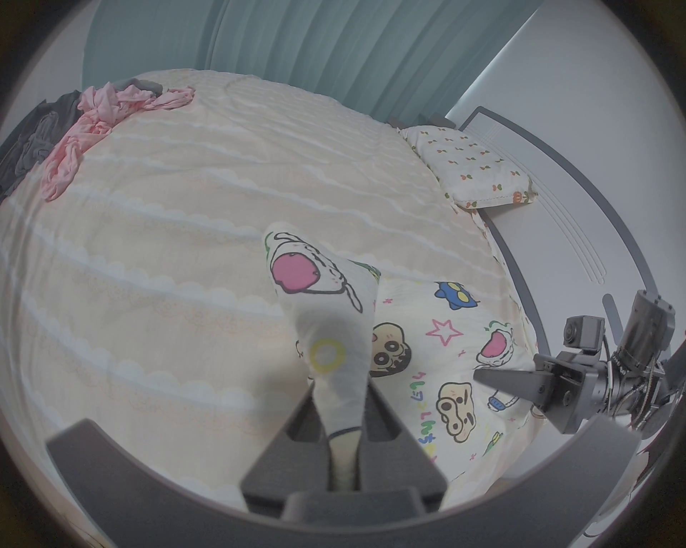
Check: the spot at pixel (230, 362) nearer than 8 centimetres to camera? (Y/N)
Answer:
N
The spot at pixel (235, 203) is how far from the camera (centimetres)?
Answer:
18.7 centimetres
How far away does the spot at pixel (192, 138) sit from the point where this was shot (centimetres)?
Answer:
21.0 centimetres
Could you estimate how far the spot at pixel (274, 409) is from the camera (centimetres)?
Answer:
11.4 centimetres
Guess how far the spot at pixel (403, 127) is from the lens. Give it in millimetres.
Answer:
1071 millimetres
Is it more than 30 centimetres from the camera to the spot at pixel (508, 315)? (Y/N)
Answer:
Y
